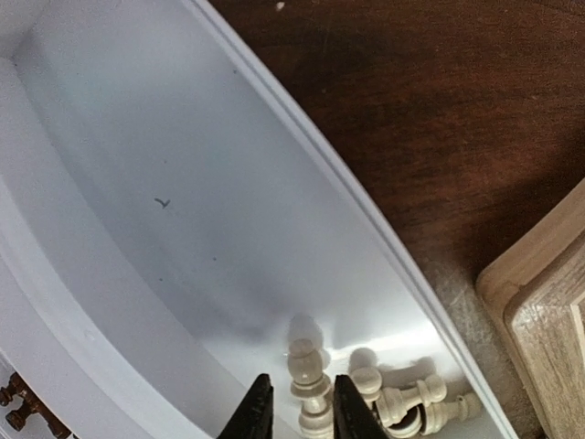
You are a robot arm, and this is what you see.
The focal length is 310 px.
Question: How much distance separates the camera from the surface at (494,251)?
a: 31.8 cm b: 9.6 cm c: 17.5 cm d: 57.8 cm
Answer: b

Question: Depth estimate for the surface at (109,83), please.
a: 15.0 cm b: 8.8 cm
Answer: b

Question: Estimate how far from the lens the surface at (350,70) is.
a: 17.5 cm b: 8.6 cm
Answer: b

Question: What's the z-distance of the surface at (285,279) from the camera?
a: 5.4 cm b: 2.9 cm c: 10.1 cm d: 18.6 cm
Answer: c

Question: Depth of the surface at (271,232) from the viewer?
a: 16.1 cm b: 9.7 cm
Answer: b

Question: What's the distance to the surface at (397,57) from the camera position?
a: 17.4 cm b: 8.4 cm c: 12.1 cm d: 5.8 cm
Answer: b

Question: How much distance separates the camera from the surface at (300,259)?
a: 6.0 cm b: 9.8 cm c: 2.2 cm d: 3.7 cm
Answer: b

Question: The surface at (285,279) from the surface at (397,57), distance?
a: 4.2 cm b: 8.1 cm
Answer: b

